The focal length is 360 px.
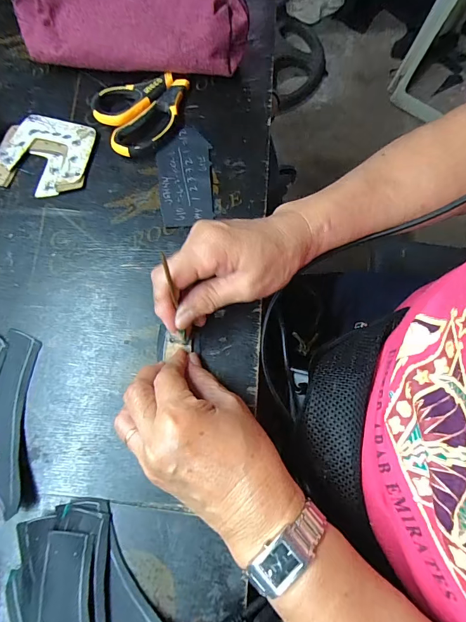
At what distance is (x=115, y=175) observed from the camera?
35.7 centimetres

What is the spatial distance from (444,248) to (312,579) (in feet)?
1.196

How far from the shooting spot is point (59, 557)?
248mm

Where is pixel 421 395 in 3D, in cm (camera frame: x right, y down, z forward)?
(11.5, 5.2, 22.1)

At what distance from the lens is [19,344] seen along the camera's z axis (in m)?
0.307

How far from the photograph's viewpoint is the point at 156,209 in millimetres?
344

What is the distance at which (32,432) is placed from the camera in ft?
0.944

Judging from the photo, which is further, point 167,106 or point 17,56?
point 17,56

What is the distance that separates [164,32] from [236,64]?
0.248 ft

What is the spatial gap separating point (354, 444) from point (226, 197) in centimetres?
25.0

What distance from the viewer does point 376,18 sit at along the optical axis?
1366 millimetres

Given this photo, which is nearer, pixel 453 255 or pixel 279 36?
pixel 453 255

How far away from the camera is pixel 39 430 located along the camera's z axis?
0.288 metres

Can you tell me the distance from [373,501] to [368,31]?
66.02 inches

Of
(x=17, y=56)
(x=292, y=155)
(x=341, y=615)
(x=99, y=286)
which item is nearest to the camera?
(x=341, y=615)

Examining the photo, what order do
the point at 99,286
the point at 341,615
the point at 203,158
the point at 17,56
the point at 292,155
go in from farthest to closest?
the point at 292,155 > the point at 17,56 > the point at 203,158 > the point at 99,286 > the point at 341,615

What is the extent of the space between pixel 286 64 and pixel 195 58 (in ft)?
3.832

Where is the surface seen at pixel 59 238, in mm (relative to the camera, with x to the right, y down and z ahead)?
(-162, -68, 339)

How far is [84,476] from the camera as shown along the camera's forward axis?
0.277 meters

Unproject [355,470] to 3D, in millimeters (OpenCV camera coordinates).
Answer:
(102, 132, 301)

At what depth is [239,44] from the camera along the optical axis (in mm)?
359

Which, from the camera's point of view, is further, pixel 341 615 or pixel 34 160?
pixel 34 160

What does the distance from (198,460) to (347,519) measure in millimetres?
151
